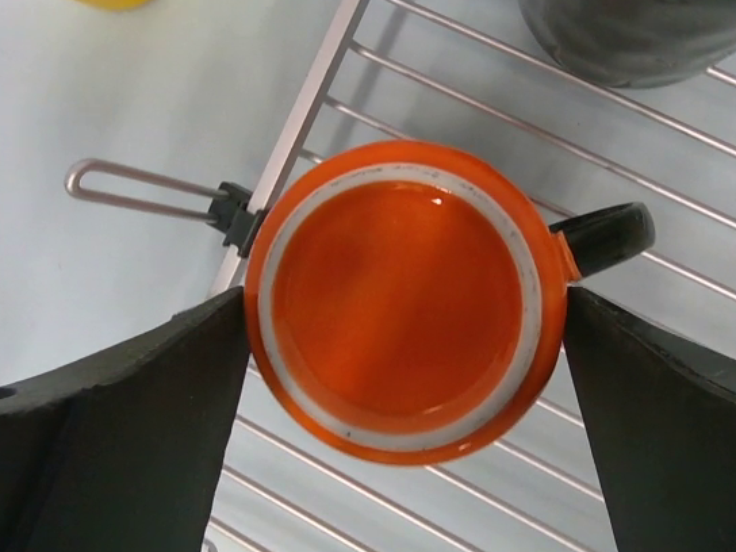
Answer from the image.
Q1. How far the fingers are from the orange cup at [405, 302]?
[A] 29 mm
[B] 16 mm
A1. B

